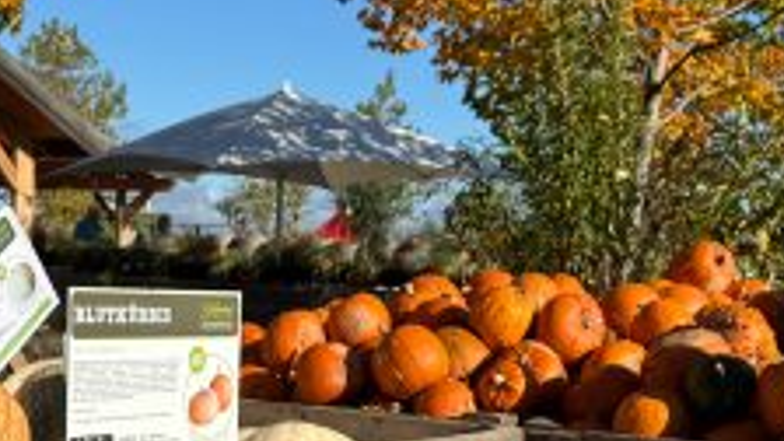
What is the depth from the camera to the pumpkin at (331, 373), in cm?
611.7
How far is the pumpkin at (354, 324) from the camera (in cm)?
639.6
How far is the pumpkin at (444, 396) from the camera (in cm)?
575.4
